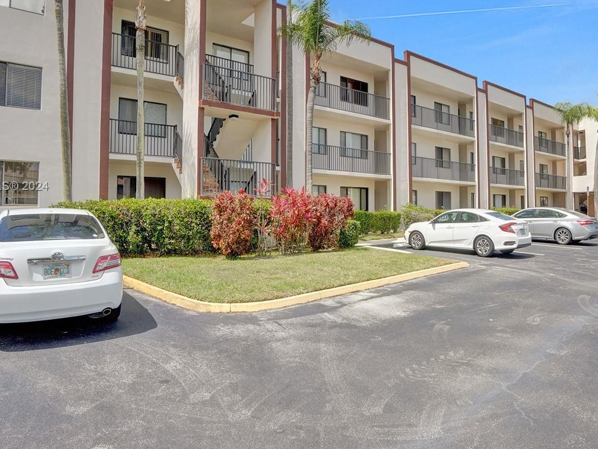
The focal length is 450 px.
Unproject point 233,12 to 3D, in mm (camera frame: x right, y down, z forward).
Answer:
(-2767, -8964, 18462)

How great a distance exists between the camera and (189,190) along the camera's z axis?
1618 cm

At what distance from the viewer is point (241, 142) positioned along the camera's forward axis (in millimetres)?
19130

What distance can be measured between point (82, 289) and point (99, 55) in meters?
13.1

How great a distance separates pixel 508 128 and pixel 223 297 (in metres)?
34.6

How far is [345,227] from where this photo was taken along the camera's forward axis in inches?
578

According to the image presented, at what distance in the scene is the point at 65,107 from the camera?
14.5m

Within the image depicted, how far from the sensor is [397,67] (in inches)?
985

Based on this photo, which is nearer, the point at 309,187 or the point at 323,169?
the point at 309,187

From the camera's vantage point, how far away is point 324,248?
14.3m

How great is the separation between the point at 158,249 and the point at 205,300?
5877 mm

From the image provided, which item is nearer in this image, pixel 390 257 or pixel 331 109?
pixel 390 257

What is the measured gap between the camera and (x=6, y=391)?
4444mm

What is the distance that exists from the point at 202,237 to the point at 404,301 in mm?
6807

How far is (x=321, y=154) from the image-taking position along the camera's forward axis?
879 inches

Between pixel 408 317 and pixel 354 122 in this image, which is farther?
pixel 354 122

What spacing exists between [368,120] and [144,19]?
12.7 m

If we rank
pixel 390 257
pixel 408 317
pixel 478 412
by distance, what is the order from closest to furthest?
pixel 478 412
pixel 408 317
pixel 390 257

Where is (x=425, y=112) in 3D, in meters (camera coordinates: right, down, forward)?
(7.90, -7.00, 27.35)

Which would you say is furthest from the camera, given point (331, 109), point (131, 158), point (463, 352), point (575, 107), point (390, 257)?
point (575, 107)

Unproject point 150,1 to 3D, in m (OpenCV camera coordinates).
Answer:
(-5.77, -8.70, 17.16)

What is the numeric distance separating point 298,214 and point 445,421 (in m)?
9.86

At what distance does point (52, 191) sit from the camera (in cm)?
1542
